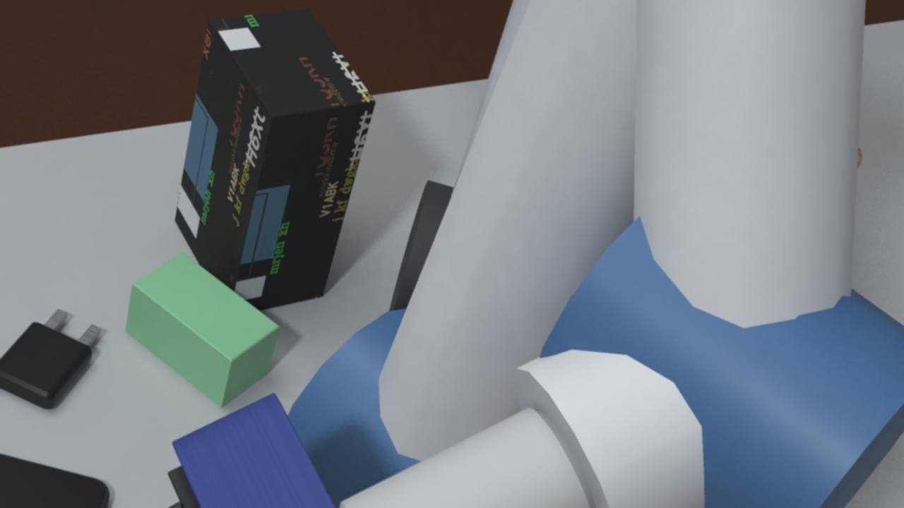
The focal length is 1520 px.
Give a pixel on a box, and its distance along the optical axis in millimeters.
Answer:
[201,329], 854 millimeters

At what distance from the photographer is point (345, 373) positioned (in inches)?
26.32

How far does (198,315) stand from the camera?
2.825ft

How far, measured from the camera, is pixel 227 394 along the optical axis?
0.87m

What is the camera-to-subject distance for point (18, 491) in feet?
2.58

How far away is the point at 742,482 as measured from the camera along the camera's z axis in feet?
1.62

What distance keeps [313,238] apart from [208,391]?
11.2cm

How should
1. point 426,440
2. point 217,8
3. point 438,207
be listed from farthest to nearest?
point 217,8 > point 438,207 > point 426,440

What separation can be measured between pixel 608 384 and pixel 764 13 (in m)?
0.13

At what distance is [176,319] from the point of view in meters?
0.86

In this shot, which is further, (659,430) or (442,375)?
(442,375)

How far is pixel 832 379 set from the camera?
48.8 centimetres

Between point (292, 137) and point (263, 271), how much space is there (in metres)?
0.11

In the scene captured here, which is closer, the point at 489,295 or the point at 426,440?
the point at 489,295

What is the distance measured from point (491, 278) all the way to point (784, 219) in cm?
13.6

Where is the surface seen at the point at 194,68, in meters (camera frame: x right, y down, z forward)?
(-0.381, -0.274, 2.243)

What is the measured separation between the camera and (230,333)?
2.812ft

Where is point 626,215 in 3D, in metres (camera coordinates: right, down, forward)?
(0.065, -0.014, 0.569)
